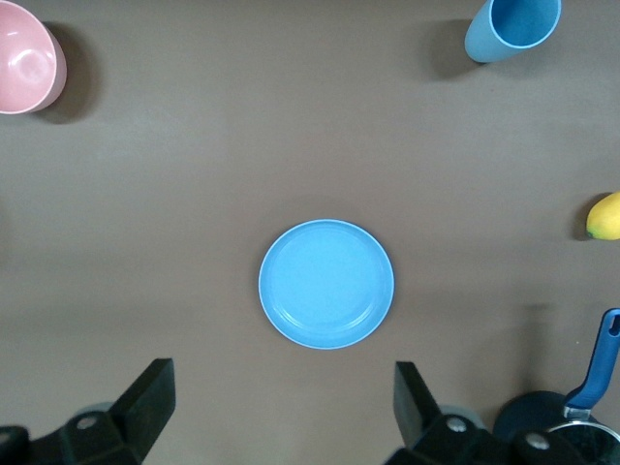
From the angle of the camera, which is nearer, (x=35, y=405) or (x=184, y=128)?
(x=184, y=128)

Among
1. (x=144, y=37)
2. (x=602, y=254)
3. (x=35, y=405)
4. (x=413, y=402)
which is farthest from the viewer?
(x=35, y=405)

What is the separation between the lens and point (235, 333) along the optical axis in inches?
23.16

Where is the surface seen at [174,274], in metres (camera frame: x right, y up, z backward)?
(-0.211, -0.062, -0.573)

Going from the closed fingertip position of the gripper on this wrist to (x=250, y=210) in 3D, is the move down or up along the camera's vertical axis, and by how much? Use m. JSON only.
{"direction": "up", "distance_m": 0.094}

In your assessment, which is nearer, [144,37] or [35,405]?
[144,37]

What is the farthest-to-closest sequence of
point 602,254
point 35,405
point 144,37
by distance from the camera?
point 35,405 → point 602,254 → point 144,37

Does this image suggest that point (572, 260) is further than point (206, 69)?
Yes

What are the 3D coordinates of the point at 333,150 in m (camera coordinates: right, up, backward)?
(0.030, 0.119, -0.538)

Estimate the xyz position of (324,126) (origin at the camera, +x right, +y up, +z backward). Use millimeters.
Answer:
(16, 153, -532)

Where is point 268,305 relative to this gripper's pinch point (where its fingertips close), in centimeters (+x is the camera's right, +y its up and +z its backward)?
(-5.5, -4.8, -40.1)

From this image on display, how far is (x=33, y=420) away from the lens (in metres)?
0.621

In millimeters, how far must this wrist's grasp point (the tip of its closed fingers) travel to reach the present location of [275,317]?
413

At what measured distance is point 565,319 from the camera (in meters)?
0.576

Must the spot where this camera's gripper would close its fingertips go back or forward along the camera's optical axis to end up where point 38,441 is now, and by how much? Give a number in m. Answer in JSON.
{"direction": "back", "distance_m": 0.058}

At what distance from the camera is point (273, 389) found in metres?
0.604

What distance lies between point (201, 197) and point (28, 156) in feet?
0.858

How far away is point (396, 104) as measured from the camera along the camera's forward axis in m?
0.526

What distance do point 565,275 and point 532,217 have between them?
0.350 feet

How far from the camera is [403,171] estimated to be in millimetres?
541

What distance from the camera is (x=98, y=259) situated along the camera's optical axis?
1.873 ft

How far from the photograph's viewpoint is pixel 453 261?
0.563 m

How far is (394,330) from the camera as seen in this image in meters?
0.584

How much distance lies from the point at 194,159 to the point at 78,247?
227 millimetres

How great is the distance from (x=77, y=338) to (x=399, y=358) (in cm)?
51.5

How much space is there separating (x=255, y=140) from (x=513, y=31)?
1.223 ft

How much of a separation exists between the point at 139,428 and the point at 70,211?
1.789 feet
